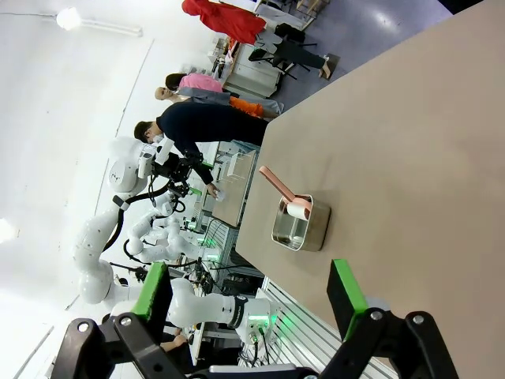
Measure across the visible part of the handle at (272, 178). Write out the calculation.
True size ≈ 10.7 cm
Edge pixels: (261, 167), (292, 199)
Apparent size = √((292 − 261)² + (199 − 167)²) = 45 px
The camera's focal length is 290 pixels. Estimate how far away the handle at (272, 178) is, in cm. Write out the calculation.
Distance = focal length × true size ÷ apparent size = 290 × 10.7 ÷ 45 = 69.0 cm
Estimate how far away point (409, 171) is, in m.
0.425
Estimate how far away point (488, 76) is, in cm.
28.6
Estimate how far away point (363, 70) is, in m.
0.619
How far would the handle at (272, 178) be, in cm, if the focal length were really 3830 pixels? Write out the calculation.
Distance = focal length × true size ÷ apparent size = 3830 × 10.7 ÷ 45 = 910.7 cm
